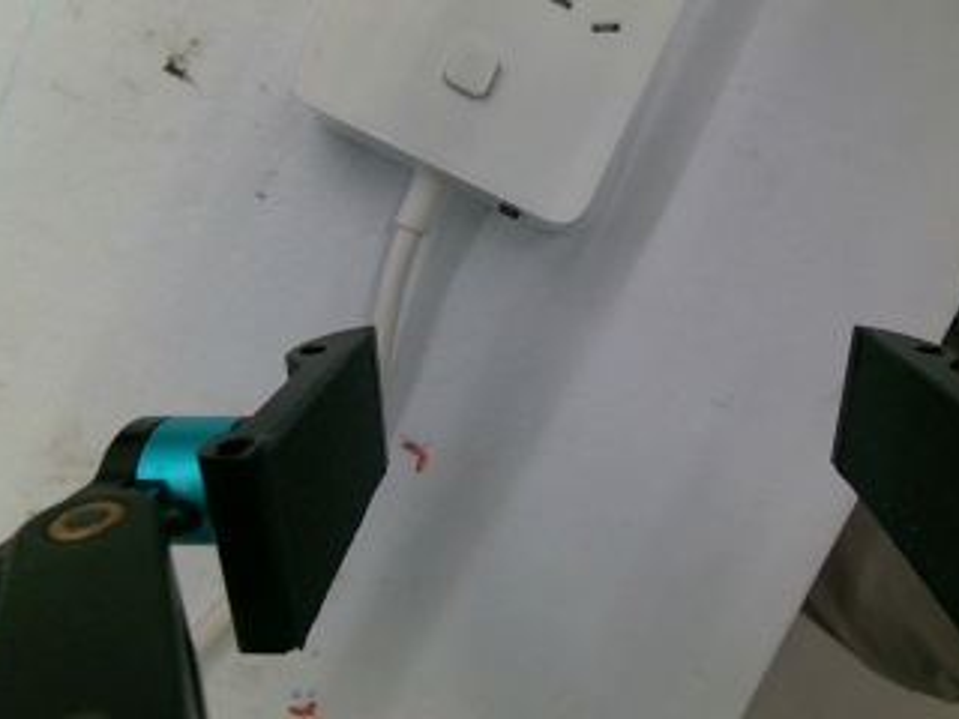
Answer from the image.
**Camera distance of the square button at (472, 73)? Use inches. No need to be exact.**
7

